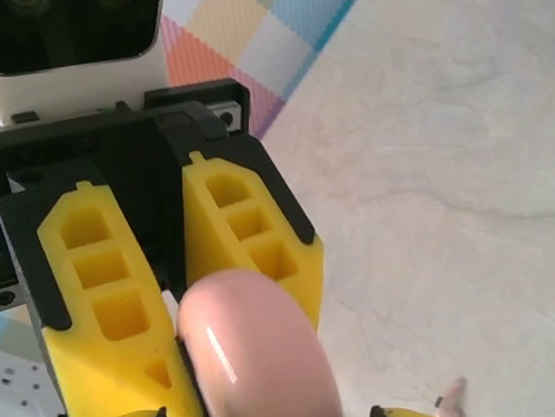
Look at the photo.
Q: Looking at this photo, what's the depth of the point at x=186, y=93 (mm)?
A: Roughly 166 millimeters from the viewpoint.
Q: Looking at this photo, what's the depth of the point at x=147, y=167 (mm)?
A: Roughly 153 millimeters from the viewpoint.
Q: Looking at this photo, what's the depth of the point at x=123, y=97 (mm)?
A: Roughly 159 millimeters from the viewpoint.
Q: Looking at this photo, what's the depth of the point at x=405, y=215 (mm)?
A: Roughly 451 millimeters from the viewpoint.
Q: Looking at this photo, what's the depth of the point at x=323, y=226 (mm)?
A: Roughly 536 millimeters from the viewpoint.
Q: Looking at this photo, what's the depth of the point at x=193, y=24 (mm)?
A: Roughly 709 millimeters from the viewpoint.
